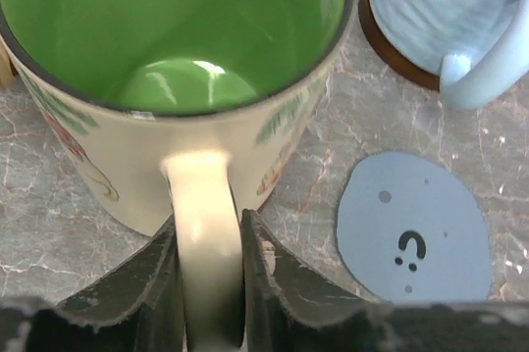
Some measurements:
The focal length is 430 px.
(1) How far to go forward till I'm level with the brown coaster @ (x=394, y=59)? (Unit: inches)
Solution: 5.0 in.
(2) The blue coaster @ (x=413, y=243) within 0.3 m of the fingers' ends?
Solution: yes
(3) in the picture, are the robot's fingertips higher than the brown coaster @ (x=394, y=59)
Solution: No.
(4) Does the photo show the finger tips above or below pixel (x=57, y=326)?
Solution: The finger tips appear above pixel (x=57, y=326) in the photo.
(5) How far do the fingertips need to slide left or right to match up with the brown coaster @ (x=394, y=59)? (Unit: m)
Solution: 0.106 m right, more or less.
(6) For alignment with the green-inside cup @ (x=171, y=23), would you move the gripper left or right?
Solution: Hmm, left.
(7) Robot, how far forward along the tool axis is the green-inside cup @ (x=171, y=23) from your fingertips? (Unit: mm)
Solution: 99 mm in the pointing direction.
